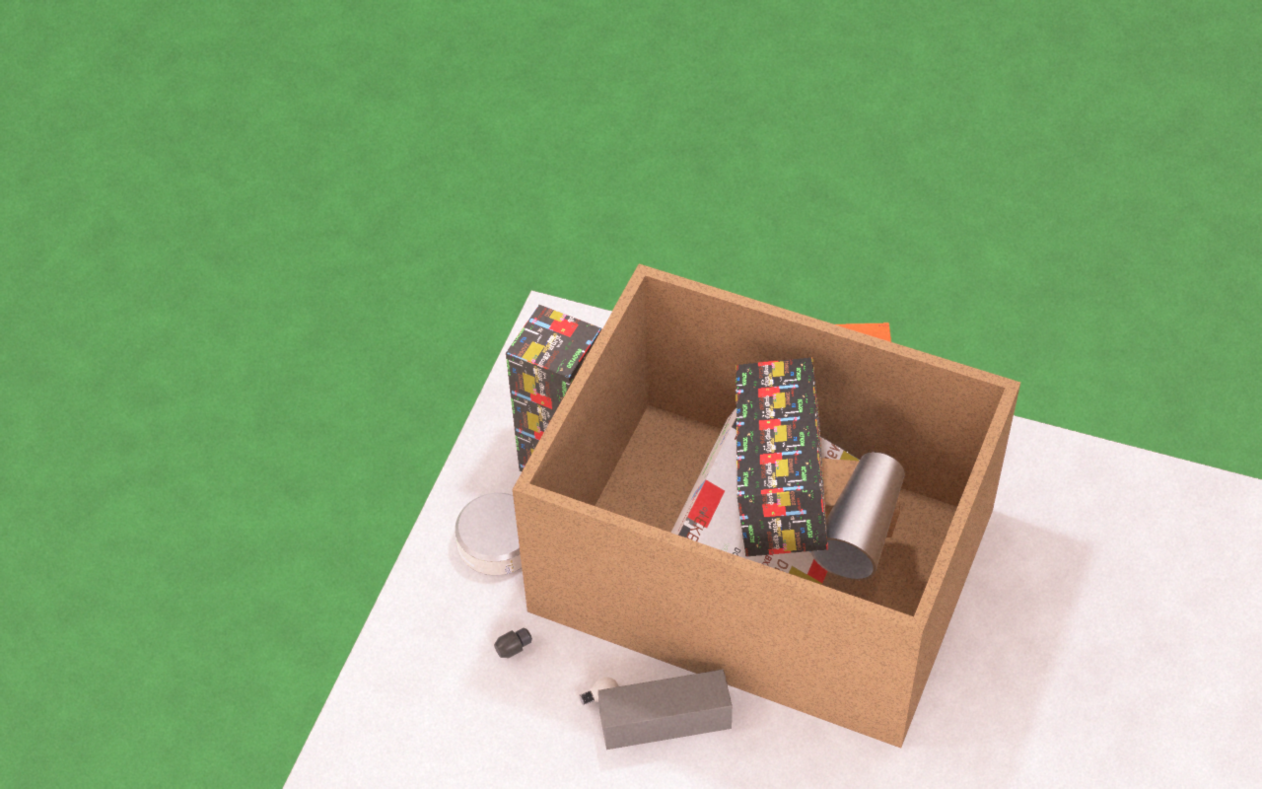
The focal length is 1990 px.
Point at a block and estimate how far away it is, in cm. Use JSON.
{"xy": [665, 709], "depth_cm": 190.7}
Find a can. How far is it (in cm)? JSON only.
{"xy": [489, 535], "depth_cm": 204.7}
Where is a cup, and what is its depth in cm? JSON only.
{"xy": [862, 518], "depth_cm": 188.2}
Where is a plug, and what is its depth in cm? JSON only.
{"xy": [512, 642], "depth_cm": 198.4}
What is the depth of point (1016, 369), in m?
3.283
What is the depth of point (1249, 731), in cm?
193.1
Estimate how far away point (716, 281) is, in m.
3.413
